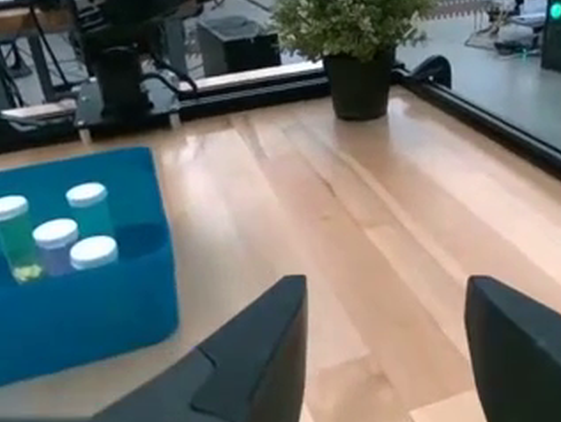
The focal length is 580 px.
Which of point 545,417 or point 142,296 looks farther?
point 142,296

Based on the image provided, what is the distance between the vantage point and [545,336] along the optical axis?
79mm

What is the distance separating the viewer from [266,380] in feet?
0.240

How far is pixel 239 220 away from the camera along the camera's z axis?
0.526m

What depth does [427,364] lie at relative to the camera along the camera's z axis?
338 millimetres

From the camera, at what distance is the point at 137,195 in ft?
1.693

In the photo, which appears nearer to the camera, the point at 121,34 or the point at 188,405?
the point at 188,405

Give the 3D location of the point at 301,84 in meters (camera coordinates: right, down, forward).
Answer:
(0.032, -0.180, 0.812)

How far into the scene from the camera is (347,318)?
38.7 centimetres

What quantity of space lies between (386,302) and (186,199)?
0.839ft

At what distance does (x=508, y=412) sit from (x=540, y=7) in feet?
15.038

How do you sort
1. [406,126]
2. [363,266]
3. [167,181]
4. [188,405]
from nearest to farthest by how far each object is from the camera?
1. [188,405]
2. [363,266]
3. [167,181]
4. [406,126]

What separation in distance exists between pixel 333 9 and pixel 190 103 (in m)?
0.263

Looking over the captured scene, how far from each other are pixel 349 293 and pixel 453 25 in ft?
14.988

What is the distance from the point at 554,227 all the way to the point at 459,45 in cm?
417.5

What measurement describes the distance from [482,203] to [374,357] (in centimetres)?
22.2

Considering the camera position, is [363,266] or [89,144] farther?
[89,144]

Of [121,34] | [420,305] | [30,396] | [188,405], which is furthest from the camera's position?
[121,34]

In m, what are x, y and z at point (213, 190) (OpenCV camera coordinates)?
(-0.067, -0.021, 0.585)

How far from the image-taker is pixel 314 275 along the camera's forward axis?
437 millimetres

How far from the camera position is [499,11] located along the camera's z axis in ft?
12.691

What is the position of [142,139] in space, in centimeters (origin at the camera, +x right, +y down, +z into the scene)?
(-17.4, -9.1, 74.1)

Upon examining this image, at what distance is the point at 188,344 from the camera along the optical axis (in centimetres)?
37.7
